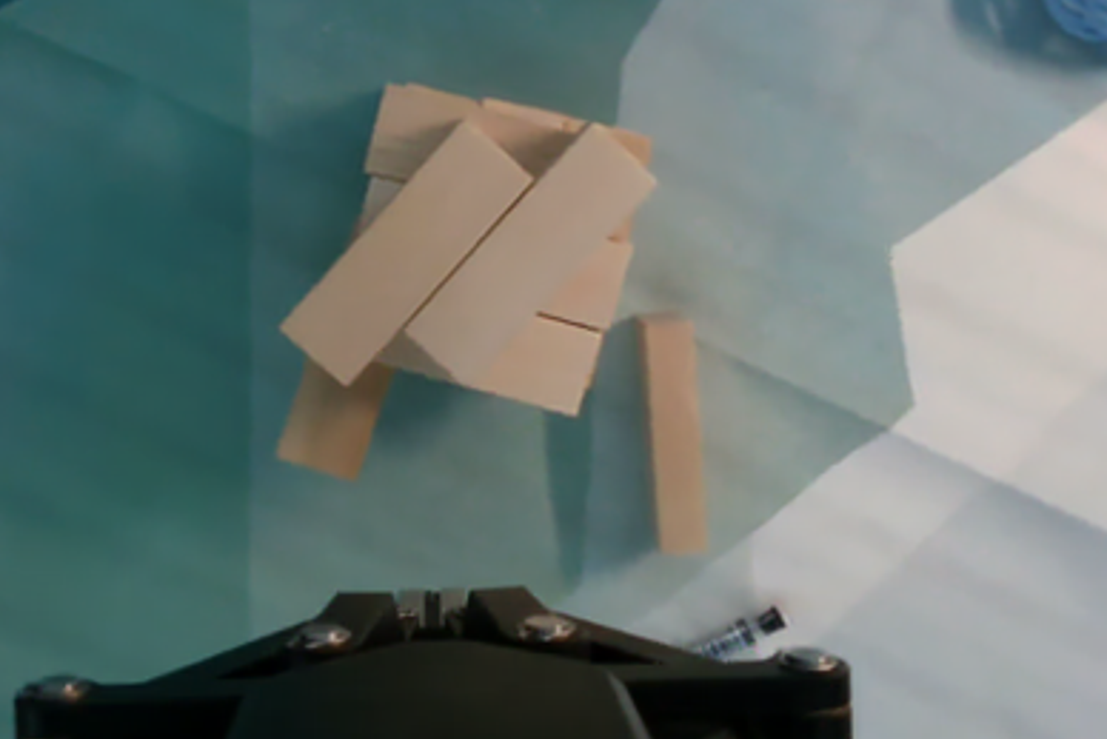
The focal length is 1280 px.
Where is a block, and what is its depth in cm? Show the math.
Location: (466, 189)
Endpoints: (311, 358), (498, 150)
Size in pixels = √((498 - 311)² + (358 - 150)²) = 280 px
Real size ≈ 7.5 cm
Depth = focal length · real size / size in pixels = 1280 · 7.5 / 280 = 34.3 cm
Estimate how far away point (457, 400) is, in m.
0.44
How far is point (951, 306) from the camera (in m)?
0.43
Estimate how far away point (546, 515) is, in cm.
44.3
